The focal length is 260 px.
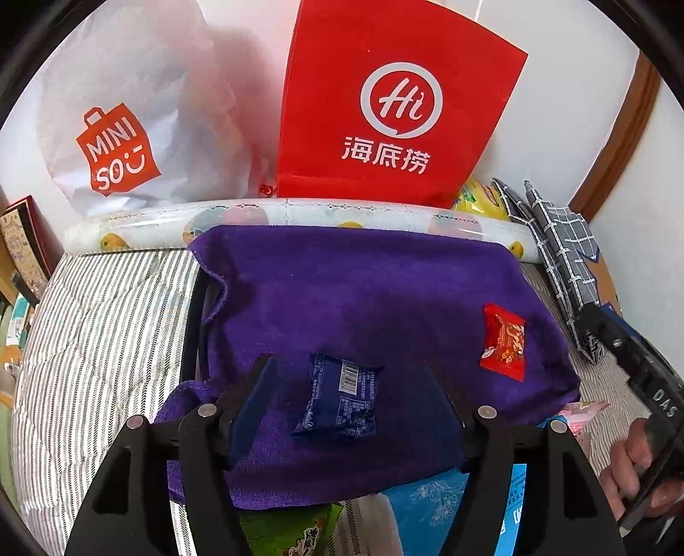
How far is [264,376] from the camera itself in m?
0.10

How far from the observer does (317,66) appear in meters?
0.17

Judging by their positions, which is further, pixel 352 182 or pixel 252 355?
pixel 352 182

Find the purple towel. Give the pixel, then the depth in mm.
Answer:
(364,300), 230 mm

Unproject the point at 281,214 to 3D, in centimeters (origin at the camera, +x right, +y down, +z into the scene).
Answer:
(-5.9, -6.9, 22.3)

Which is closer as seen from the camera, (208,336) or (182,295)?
(208,336)

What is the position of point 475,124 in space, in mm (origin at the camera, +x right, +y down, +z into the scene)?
(139, -181, 219)

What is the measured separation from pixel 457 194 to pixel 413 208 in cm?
11.2

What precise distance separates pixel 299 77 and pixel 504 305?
1.036 feet

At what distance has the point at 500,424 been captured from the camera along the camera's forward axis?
0.207ft

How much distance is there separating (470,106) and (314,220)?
20.6cm

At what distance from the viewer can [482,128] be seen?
22.2cm

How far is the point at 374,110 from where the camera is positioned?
0.690 ft

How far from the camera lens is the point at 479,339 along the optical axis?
0.737 ft

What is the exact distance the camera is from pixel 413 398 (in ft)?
0.59

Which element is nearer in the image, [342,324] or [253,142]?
[342,324]

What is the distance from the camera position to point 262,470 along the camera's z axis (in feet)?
0.40

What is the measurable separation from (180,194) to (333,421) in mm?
238
